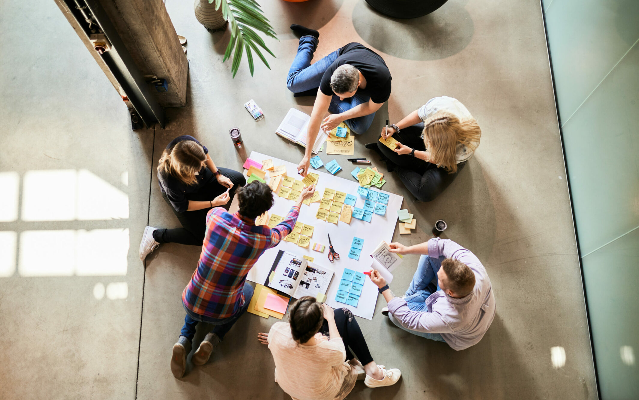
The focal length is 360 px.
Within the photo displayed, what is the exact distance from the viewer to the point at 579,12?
3477 millimetres

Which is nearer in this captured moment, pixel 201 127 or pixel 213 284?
pixel 213 284

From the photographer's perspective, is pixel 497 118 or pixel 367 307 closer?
pixel 367 307

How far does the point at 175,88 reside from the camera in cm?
334

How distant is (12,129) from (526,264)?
5008 millimetres

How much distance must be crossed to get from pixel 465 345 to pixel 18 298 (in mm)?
3658

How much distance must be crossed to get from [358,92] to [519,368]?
8.78 feet

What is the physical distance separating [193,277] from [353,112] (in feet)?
6.29

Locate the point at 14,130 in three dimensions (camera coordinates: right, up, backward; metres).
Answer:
(-2.97, 0.67, -3.49)

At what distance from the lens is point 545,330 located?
3010 millimetres

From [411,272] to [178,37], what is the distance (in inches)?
126

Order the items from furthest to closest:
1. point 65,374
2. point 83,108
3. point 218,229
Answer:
point 83,108 → point 65,374 → point 218,229

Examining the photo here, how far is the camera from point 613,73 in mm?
2986

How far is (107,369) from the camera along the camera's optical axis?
2889 mm

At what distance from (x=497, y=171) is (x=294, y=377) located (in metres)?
2.64

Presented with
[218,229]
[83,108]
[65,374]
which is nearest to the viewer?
[218,229]

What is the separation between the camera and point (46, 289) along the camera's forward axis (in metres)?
3.07

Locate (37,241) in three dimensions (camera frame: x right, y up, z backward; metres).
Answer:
(-2.51, -0.37, -3.20)

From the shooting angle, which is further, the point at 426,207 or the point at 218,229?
the point at 426,207

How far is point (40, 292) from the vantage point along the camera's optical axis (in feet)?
10.1

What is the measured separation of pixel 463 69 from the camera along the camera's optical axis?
12.5 ft

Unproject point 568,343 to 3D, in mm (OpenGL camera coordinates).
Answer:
(2075, -1188, -2982)

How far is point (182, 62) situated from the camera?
3.53 m
